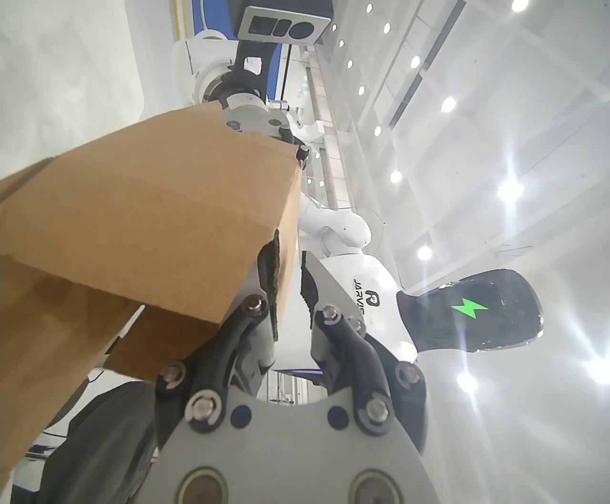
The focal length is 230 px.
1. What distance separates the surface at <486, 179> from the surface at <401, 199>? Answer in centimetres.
161.2
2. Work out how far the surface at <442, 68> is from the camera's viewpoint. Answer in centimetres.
396.4
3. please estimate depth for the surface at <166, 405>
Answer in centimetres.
6.2
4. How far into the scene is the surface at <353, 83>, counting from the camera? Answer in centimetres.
587.4
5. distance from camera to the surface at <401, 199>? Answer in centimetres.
496.4
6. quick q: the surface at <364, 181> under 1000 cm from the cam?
Yes.
